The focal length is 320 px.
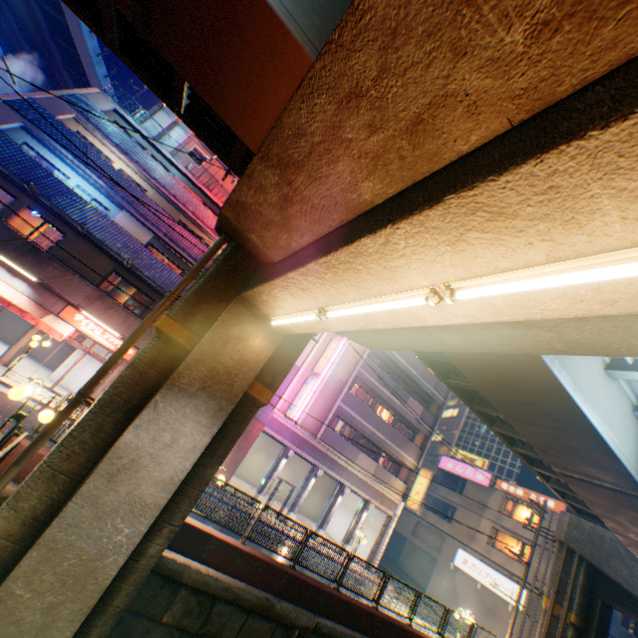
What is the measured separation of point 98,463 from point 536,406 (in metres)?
9.33

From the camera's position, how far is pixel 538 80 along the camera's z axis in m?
2.12

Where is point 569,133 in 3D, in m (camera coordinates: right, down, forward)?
(1.43, -1.06, 1.82)

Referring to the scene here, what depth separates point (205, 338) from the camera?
23.2ft

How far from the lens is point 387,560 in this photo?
3597 cm

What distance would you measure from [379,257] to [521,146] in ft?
5.31

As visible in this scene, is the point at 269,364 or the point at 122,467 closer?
the point at 122,467

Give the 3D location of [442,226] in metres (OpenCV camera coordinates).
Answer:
(1.05, -0.79, 2.72)

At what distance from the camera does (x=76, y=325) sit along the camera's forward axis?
16.8 metres

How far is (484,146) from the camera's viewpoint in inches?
102

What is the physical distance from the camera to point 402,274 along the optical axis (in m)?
3.54

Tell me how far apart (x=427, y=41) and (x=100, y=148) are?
87.2 feet

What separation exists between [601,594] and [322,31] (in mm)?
24236

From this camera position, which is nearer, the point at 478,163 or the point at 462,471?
the point at 478,163

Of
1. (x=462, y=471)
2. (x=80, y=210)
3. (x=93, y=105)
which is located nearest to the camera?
(x=80, y=210)

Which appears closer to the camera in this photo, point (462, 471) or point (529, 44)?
point (529, 44)

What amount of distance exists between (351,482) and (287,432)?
704cm

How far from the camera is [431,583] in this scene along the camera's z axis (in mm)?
30188

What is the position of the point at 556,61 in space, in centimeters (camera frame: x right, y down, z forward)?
(149, -162, 201)

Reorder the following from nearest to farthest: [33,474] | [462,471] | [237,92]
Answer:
[237,92], [33,474], [462,471]

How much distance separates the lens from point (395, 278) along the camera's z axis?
367 cm

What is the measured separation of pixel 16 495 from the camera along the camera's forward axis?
227 inches

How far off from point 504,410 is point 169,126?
2973cm
